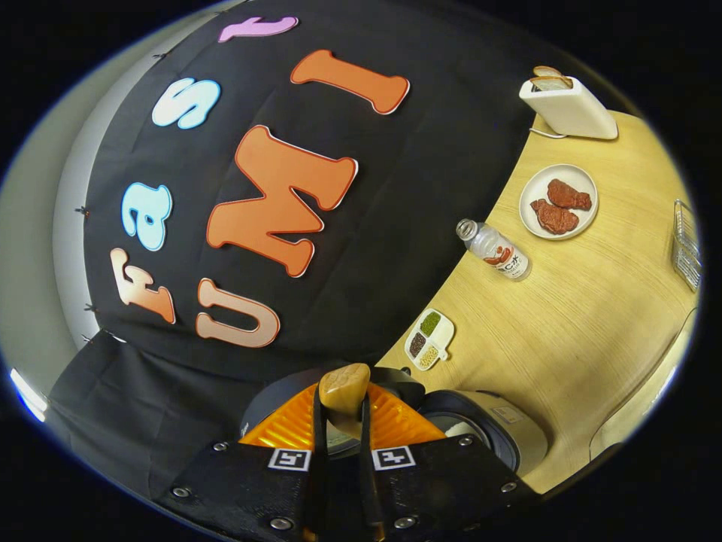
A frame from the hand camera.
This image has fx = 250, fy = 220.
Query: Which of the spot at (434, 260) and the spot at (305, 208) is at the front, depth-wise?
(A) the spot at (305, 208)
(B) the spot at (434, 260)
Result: (A)
